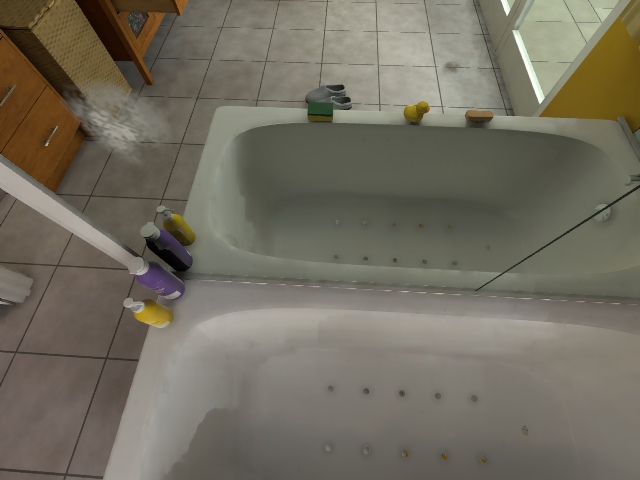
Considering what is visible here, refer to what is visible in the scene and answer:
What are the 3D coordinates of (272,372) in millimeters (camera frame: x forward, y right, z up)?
(1132, -178, -498)

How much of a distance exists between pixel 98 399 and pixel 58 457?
8.33 inches

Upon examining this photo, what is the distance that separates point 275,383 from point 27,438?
987 mm

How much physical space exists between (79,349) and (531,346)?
1777mm

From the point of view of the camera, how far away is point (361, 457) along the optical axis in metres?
1.020

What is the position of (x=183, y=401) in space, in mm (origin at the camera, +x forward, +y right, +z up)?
(819, -371, -439)

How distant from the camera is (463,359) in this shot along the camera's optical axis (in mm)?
1142

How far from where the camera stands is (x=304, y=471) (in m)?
1.002

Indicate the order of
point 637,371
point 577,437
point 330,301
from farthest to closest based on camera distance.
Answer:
point 577,437 > point 637,371 > point 330,301

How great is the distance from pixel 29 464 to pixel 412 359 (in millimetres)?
1484

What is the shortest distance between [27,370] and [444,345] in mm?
1696

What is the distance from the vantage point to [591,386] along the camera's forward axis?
1.008 m

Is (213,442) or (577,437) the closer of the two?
(213,442)

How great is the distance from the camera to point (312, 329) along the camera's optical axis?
1.022m

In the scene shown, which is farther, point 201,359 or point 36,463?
point 36,463

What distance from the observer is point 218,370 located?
991 millimetres

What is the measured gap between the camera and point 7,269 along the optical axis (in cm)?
132.5

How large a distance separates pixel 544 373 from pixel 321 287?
0.929 m

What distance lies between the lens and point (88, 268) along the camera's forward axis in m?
1.464

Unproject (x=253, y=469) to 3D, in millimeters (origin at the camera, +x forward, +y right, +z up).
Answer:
(996, -220, -759)

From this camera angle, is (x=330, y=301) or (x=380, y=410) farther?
(x=380, y=410)

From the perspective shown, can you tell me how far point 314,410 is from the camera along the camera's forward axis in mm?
1082

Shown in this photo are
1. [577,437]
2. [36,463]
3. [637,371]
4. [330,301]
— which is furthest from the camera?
[36,463]
